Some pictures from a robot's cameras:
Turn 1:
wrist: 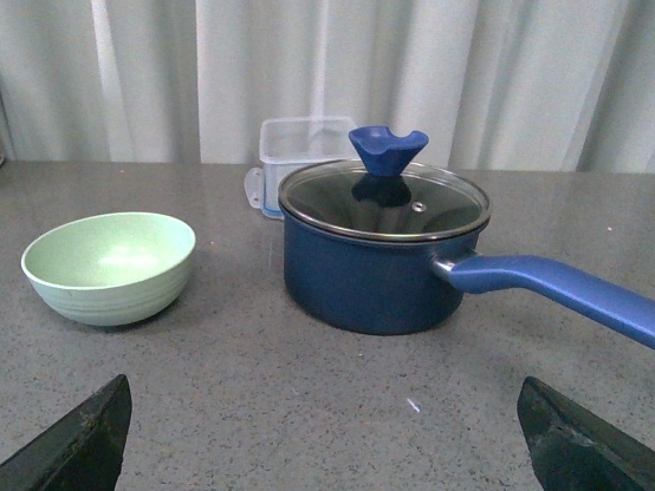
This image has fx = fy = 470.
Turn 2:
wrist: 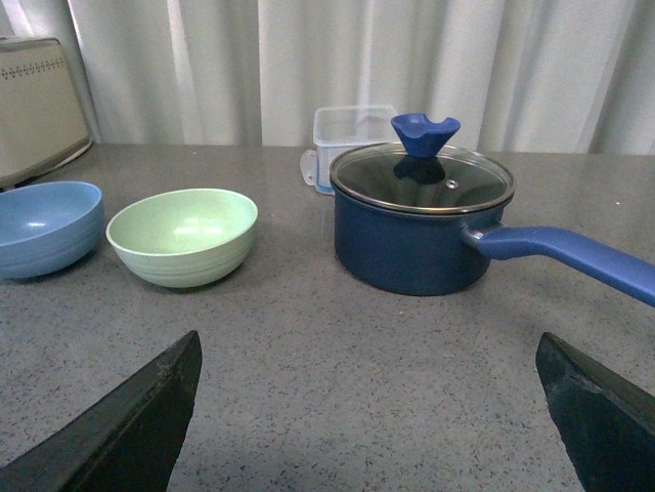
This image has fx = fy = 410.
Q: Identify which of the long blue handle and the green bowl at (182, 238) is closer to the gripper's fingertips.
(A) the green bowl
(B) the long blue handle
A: B
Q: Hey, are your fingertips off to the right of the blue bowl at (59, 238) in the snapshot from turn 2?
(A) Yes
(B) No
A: A
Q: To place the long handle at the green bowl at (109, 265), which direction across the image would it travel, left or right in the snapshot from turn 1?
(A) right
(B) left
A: B
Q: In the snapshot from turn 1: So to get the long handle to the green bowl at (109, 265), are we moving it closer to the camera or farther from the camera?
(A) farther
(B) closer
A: A
